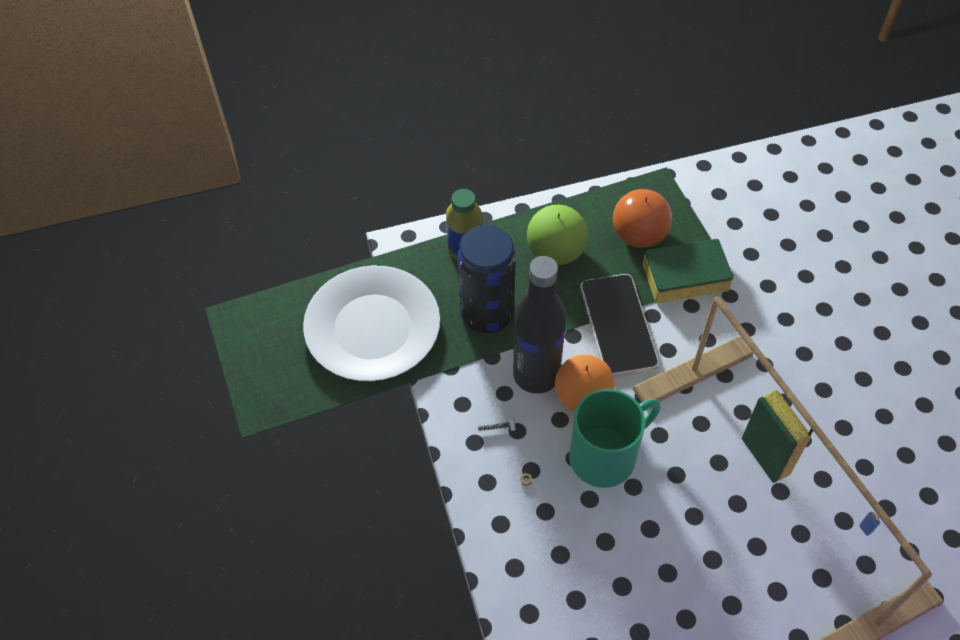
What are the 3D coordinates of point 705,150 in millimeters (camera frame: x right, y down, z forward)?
(558, -419, 2615)

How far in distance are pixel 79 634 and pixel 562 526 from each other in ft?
3.911

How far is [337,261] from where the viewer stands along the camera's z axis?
2.447m

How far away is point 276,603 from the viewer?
79.36 inches

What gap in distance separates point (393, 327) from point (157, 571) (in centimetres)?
97.8

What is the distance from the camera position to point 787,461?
115.3cm

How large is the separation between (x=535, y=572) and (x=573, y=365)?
0.248 meters

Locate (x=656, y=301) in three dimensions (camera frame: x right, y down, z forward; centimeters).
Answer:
(23.2, -2.4, 138.9)

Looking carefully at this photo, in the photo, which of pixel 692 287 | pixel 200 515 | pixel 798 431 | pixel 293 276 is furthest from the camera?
pixel 293 276

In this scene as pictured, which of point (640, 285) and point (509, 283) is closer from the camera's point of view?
point (509, 283)

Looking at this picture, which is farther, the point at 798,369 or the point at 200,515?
the point at 200,515

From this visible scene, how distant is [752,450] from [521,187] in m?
1.440

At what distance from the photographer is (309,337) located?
1352 millimetres

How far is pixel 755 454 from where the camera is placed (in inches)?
47.70

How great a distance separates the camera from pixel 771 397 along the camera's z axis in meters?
1.148

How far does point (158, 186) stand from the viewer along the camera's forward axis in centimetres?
250.5

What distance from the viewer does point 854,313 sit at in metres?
1.382
